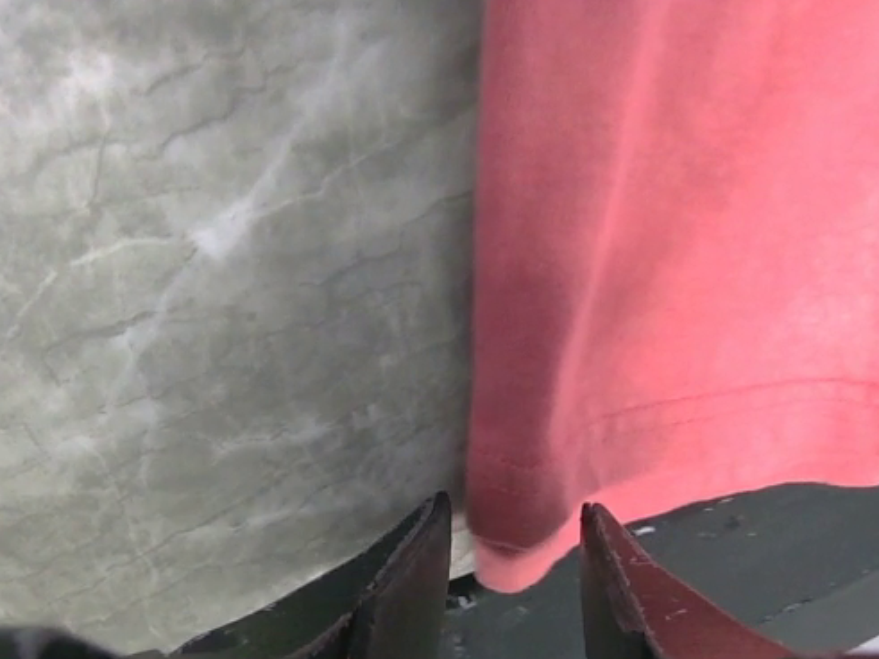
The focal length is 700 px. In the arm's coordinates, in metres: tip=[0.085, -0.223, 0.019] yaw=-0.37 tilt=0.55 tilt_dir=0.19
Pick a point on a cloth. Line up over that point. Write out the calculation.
Cloth: at (797, 239)
Where the gripper would land: (513, 515)
Error right in the image ≈ 0.070 m
Error up in the image ≈ 0.049 m
Image right, in the arm's axes = (cos(yaw), sin(yaw)) = (cos(-0.37), sin(-0.37)) = (0.932, -0.362)
Image up, in the arm's axes = (-sin(yaw), cos(yaw)) = (0.362, 0.932)
Move = error right × image right + error up × image up = 0.070 × (0.932, -0.362) + 0.049 × (0.362, 0.932) = (0.083, 0.020) m
Goal = tip + move = (0.085, -0.223) + (0.083, 0.020) = (0.168, -0.203) m
Length of the move = √(0.083² + 0.020²) = 0.085 m
Lined up before moving (within 0.02 m)? 0.085 ≥ 0.02, so no
